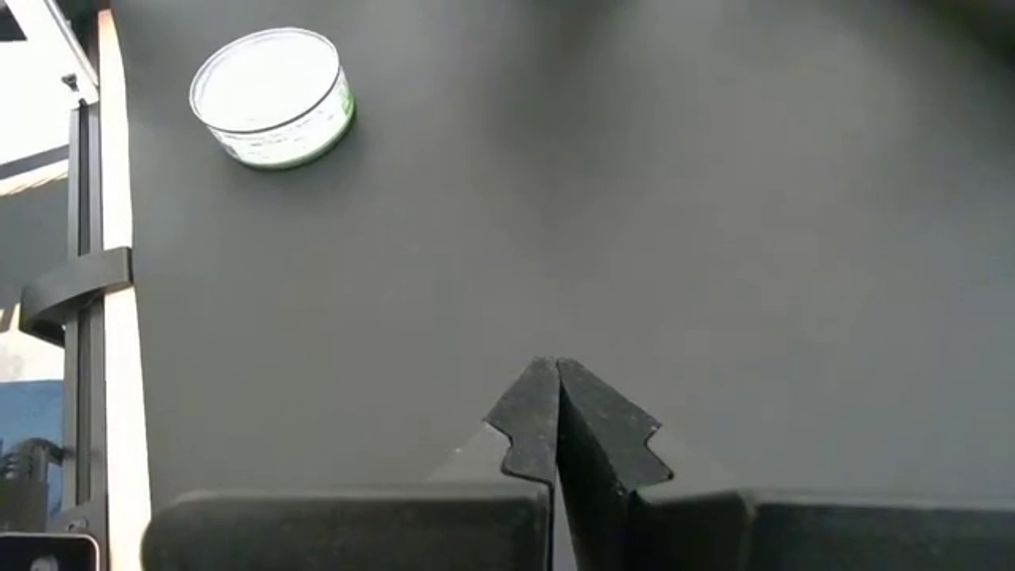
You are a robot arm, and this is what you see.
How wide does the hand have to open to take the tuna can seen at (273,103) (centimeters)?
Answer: 7.9 centimeters
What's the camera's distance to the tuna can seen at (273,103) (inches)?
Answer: 11.1 inches
